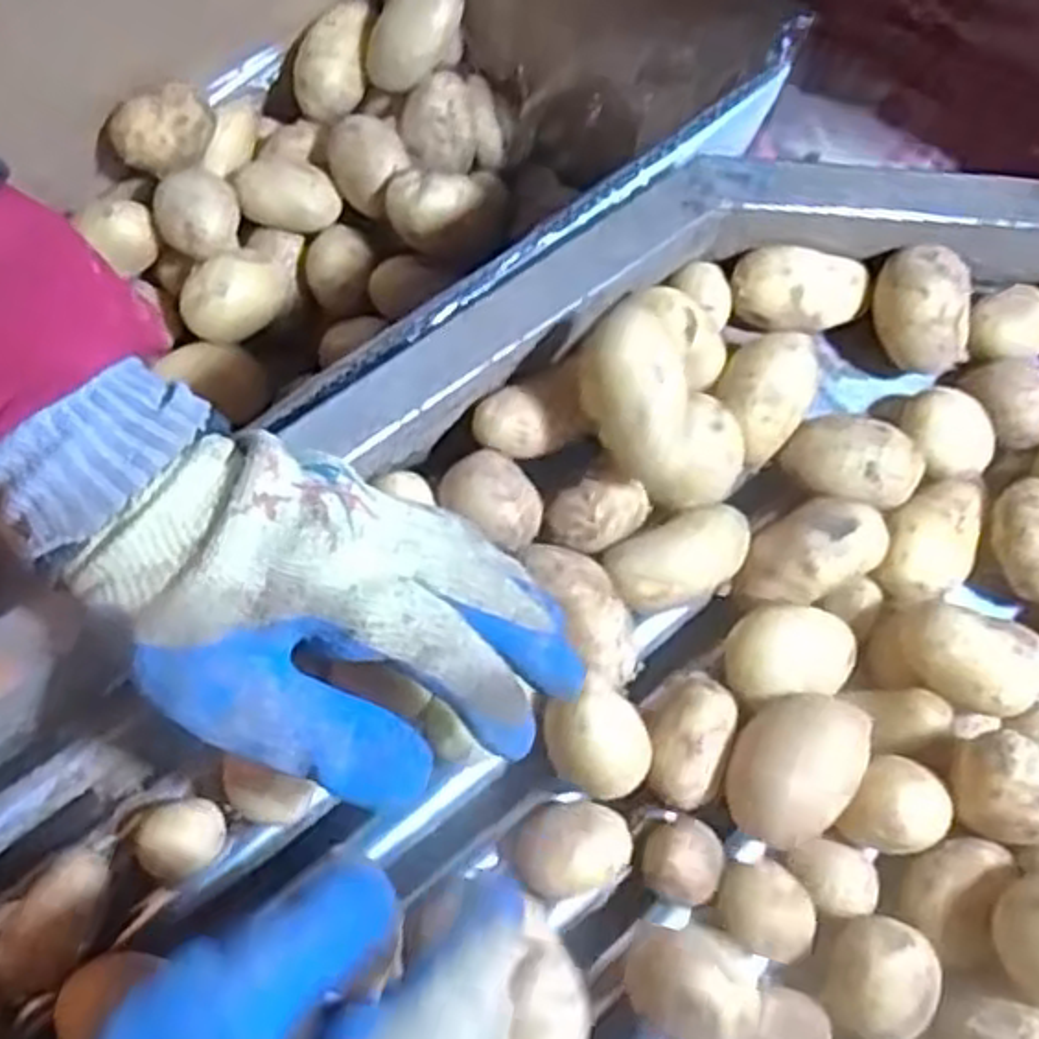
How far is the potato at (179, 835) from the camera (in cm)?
42.0
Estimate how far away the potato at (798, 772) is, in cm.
42.0
